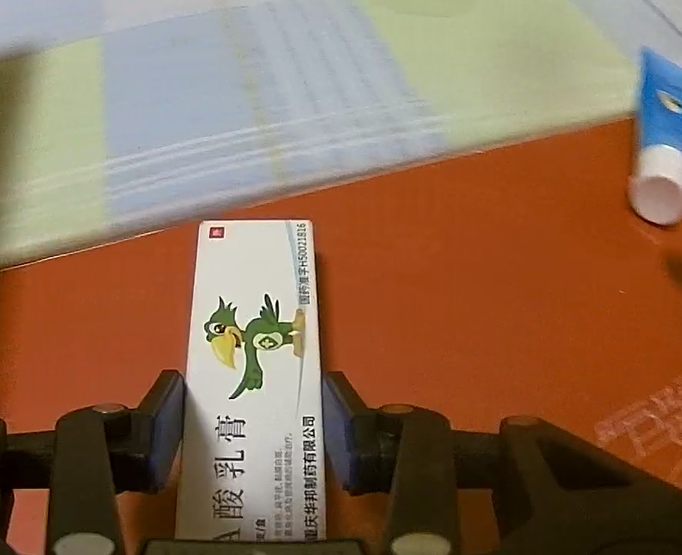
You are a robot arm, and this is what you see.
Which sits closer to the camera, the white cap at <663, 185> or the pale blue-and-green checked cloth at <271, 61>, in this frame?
The white cap, it seems.
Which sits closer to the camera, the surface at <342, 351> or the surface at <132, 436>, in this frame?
The surface at <132, 436>, it seems.
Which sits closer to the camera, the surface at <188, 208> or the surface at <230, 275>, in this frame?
The surface at <230, 275>, it seems.
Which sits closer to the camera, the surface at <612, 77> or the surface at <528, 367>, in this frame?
The surface at <528, 367>, it seems.
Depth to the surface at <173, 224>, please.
Roughly 220 mm from the viewpoint.
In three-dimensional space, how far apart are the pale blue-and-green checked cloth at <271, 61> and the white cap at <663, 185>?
196 mm or so.
